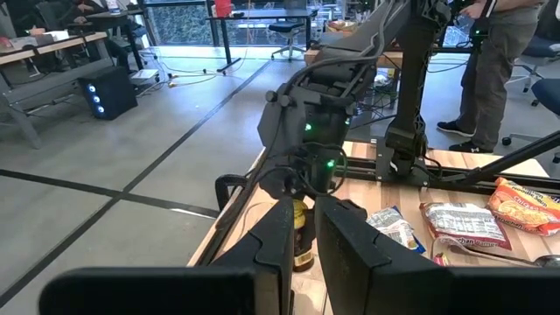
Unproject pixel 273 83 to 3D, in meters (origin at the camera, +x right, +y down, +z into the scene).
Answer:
(-0.114, -1.058, 3.913)

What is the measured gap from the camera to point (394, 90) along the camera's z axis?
2889 millimetres

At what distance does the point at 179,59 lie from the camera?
514.7 cm

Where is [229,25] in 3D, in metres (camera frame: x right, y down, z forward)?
(-0.916, -2.365, 4.963)

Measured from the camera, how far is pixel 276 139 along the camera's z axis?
0.324 metres

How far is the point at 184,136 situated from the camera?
9.298 feet

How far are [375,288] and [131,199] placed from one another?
231.1 centimetres

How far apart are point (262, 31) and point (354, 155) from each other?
4.708 meters

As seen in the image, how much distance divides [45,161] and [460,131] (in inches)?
146.97

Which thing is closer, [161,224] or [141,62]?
[161,224]

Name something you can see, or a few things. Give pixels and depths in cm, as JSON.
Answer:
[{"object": "person", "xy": [499, 60], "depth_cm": 171.6}]

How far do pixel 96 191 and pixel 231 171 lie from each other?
104.4 cm

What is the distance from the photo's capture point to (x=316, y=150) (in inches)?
13.64

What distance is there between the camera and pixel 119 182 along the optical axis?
7.372 feet

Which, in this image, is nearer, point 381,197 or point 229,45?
point 381,197

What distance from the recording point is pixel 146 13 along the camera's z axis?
4.834 meters

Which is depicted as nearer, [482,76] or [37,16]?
[482,76]

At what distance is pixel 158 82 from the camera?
13.986 ft
